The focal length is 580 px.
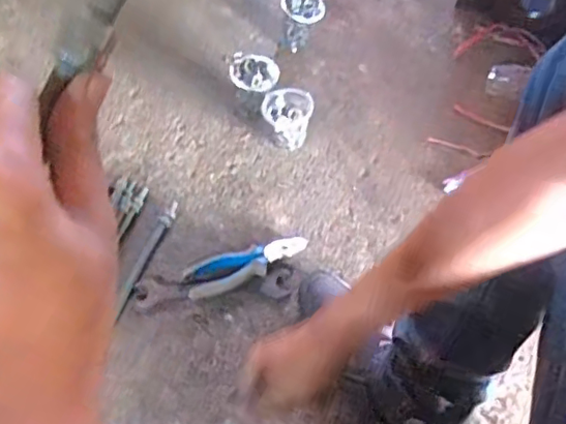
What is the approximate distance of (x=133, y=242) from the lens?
0.781 metres

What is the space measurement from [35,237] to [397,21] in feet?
3.569

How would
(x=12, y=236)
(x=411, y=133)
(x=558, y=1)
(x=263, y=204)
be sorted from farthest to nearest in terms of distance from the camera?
1. (x=558, y=1)
2. (x=411, y=133)
3. (x=263, y=204)
4. (x=12, y=236)

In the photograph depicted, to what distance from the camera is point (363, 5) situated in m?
1.158

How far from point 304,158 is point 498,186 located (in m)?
0.536

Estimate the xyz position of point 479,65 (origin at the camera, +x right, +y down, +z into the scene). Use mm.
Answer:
(373, -278, 1120)

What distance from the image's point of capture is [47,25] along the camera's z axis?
99.7cm

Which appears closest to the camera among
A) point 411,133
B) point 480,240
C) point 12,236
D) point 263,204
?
point 12,236

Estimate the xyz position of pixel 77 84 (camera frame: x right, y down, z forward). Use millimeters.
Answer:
(-73, -45, 201)

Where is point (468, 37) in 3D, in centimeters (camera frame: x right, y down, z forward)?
(35.4, -33.4, 112.8)

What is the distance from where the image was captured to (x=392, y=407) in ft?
2.022

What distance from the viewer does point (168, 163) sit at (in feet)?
2.895

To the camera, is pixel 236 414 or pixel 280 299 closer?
pixel 236 414

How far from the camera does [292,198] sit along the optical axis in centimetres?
87.9

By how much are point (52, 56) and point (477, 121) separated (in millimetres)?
732

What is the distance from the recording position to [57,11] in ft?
3.303

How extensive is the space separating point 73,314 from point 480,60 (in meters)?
1.097

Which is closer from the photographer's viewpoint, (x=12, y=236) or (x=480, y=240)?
(x=12, y=236)

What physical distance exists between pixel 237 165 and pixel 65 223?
2.361 ft

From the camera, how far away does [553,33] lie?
1127 mm

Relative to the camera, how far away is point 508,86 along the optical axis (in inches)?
40.84

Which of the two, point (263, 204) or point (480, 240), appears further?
point (263, 204)

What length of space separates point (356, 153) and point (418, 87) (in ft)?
0.715
